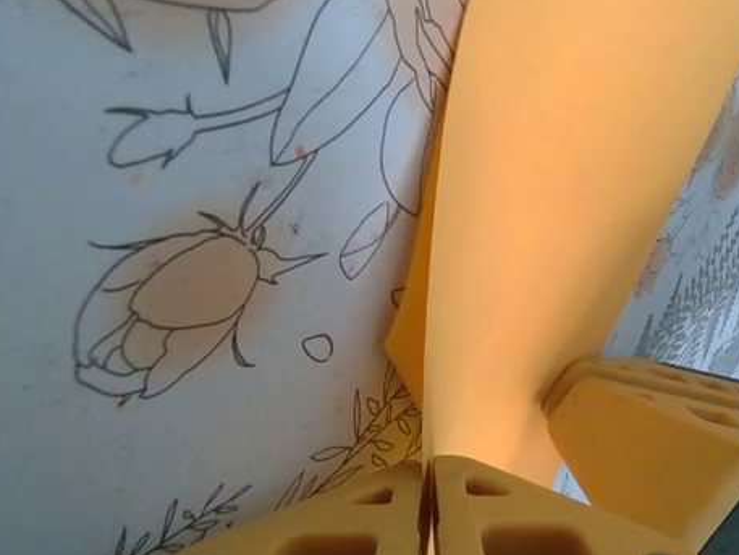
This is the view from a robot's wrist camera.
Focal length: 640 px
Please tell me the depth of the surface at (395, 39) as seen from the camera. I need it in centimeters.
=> 6.7 centimeters
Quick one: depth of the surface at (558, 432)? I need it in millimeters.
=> 135 millimeters
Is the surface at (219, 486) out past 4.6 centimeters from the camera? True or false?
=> true
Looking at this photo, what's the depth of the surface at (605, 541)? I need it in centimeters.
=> 6.6 centimeters
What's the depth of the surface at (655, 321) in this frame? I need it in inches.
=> 7.6 inches
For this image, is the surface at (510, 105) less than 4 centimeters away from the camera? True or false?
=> false
